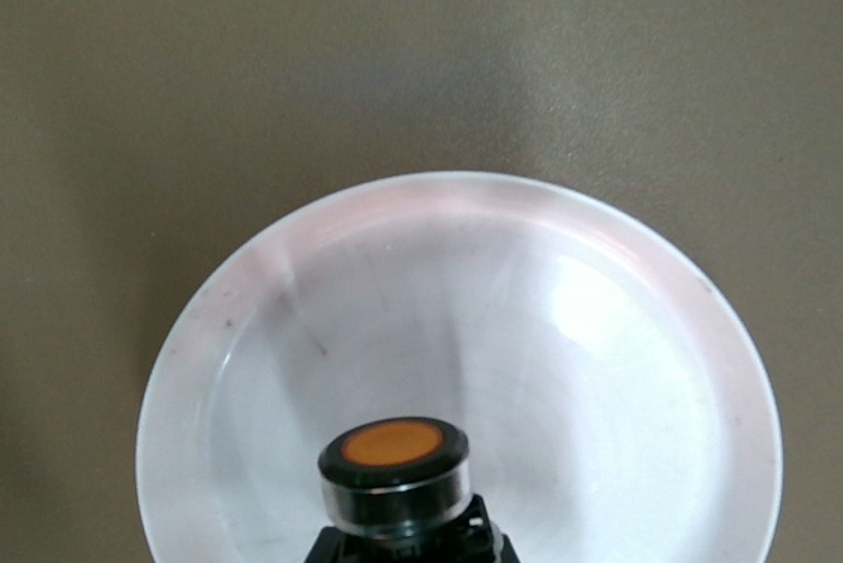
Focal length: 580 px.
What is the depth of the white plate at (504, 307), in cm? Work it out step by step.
True span ≈ 17.8 cm
Edges: (146, 393), (774, 408)
Span in pixels = sqrt((774 - 146)^2 + (408 - 393)^2) = 628 px
Distance = focal length * true span / span in pixels = 580 * 17.8 / 628 = 16.4 cm
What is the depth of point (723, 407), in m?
0.169
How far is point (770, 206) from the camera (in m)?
0.163
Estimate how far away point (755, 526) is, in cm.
17.1
